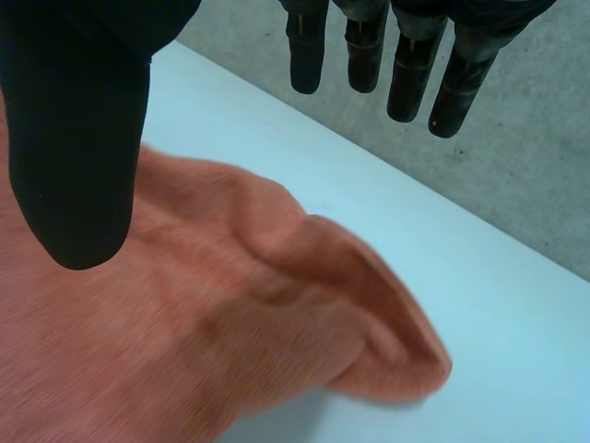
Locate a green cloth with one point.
not in frame
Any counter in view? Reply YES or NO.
YES
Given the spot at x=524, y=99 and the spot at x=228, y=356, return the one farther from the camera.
spot at x=524, y=99
